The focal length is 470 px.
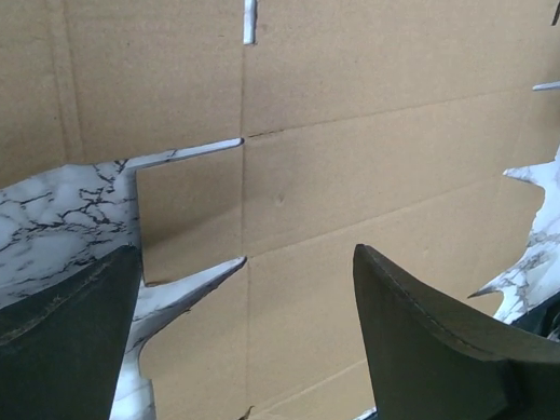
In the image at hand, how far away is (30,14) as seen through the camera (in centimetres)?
10.5

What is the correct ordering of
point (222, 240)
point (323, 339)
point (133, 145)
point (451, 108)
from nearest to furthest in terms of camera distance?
point (133, 145) → point (222, 240) → point (451, 108) → point (323, 339)

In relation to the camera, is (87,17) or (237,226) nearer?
(87,17)

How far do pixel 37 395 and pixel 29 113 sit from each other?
6.9 centimetres

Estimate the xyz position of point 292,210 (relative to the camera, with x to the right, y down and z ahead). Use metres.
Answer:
(0.005, 0.000, 0.184)

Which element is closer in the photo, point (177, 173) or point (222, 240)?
point (177, 173)

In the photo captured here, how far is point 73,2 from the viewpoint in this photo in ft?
0.358

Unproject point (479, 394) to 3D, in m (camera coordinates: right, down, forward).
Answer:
(0.027, 0.025, 0.064)

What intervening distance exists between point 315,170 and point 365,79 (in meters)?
0.039

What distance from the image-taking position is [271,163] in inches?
6.59

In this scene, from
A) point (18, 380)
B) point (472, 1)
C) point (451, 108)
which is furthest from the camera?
point (451, 108)

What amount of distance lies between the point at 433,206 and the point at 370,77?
0.093 meters

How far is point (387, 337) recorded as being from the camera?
10.8 centimetres

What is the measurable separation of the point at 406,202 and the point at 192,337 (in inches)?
4.63

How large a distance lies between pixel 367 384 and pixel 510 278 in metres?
0.146

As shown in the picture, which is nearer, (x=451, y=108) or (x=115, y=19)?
(x=115, y=19)

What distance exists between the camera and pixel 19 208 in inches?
4.88

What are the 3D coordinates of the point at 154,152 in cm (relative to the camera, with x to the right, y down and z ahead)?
(-3.8, -1.7, 14.0)

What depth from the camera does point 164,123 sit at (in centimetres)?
13.7

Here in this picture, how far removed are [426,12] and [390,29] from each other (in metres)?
0.019

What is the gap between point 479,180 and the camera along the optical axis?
10.19 inches

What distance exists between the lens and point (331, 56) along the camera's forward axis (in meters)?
0.162

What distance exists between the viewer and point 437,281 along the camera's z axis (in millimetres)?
282
